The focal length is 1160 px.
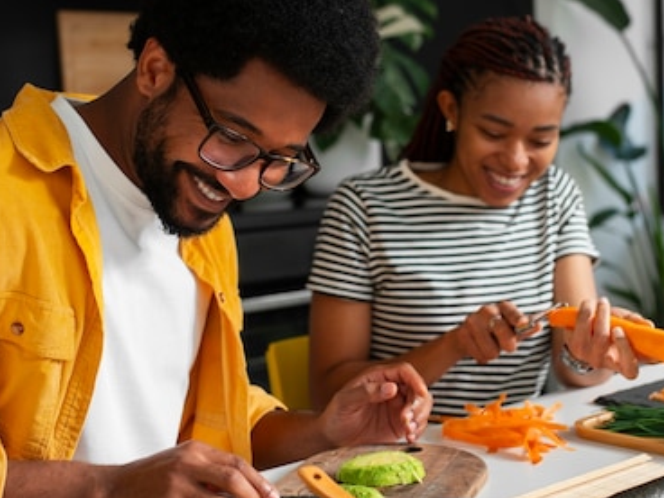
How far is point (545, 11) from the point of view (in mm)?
4890

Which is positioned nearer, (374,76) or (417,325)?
(374,76)

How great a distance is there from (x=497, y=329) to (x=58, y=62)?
9.03 feet

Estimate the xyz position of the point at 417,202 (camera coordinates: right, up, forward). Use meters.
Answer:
(0.18, 0.09, 2.39)

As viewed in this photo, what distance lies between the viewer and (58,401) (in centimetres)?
152

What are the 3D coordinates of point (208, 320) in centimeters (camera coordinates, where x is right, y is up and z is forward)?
(-19, -11, 178)

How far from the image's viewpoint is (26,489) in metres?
1.35

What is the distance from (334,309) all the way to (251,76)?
93 cm

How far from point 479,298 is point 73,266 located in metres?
1.05

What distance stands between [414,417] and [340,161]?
2.81m

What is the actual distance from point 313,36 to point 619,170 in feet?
12.9

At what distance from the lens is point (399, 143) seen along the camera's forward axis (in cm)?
428

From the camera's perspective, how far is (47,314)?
149 cm

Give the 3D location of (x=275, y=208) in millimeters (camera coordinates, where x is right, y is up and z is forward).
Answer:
(-204, 145, 4170)

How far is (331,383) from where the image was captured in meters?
2.24

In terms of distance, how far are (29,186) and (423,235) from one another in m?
1.02

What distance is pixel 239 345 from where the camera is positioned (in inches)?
70.0

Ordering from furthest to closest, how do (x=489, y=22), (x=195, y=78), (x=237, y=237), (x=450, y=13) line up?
1. (x=450, y=13)
2. (x=237, y=237)
3. (x=489, y=22)
4. (x=195, y=78)

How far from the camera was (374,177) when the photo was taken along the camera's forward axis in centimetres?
243

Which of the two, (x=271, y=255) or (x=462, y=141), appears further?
(x=271, y=255)

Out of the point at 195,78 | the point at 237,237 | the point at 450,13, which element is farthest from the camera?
the point at 450,13

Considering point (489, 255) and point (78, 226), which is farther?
point (489, 255)

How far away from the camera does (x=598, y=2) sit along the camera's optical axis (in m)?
4.60
